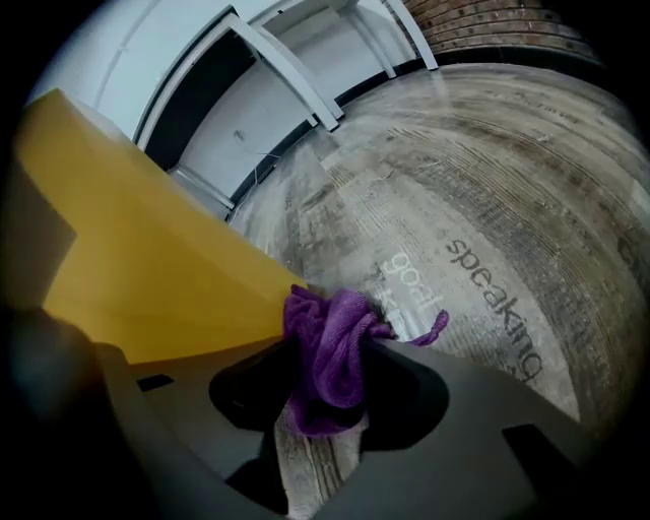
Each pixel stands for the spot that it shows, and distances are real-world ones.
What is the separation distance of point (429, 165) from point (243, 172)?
5.139ft

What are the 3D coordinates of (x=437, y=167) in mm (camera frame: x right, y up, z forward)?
(138, 121, 155)

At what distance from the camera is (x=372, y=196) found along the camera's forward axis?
201 millimetres

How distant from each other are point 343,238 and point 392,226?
0.208 feet

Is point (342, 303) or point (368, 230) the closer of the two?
point (342, 303)

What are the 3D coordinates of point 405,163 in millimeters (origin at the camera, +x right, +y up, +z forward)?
(114, 146, 192)

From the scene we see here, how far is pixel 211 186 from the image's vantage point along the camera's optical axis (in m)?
1.191

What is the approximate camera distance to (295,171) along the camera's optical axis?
0.542 meters

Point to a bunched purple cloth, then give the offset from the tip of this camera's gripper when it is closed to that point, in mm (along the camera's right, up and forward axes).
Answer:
(323, 382), offset (3, -25, -23)

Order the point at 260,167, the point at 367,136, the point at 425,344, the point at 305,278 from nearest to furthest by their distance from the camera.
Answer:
1. the point at 425,344
2. the point at 305,278
3. the point at 367,136
4. the point at 260,167

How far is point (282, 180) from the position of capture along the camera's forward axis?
581mm

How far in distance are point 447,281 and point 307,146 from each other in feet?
2.880

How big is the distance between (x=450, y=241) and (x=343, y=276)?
111mm

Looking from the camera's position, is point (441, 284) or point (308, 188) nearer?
point (441, 284)

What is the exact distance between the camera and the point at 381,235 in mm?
162

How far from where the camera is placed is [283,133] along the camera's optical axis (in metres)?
1.048

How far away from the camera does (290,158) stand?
2.534ft

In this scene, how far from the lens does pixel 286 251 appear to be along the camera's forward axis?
0.880 feet
